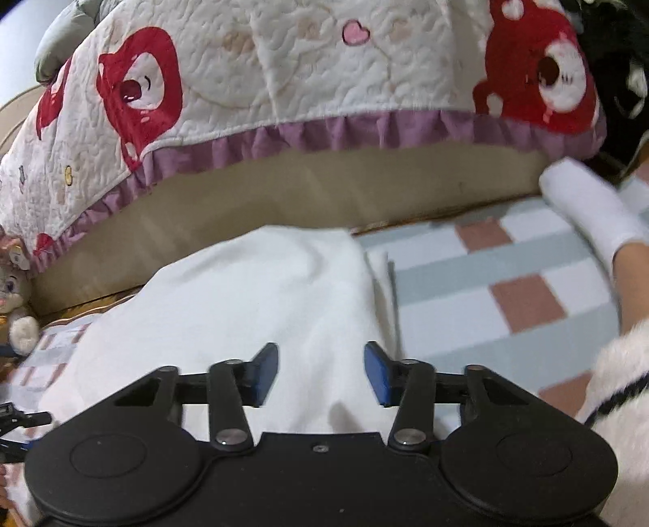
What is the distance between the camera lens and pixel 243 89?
0.351m

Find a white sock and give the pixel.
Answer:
[588,202]

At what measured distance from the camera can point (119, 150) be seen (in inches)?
16.13

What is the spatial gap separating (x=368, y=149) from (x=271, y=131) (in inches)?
5.49

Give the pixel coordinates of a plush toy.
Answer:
(14, 300)

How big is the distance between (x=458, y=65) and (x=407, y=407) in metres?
0.406

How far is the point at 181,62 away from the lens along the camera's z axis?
1.060 feet

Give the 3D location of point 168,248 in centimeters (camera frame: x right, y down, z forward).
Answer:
(-30.2, -5.7, 53.8)

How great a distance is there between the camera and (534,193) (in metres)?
0.398

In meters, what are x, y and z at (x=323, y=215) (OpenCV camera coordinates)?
(0.003, -0.099, 0.472)

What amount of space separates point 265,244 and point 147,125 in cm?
25.8

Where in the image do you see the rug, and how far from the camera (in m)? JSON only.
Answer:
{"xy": [507, 283], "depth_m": 0.288}

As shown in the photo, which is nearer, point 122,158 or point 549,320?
point 549,320

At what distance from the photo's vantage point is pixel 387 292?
312mm

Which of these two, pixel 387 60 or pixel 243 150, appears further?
pixel 243 150

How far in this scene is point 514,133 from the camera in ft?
1.094

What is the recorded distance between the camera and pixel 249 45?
31.3cm

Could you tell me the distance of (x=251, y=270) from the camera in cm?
40.2

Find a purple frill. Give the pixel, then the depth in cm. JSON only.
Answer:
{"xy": [316, 133], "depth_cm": 37.8}

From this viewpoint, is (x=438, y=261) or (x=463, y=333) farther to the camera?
(x=438, y=261)

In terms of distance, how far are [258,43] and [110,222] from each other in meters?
0.453
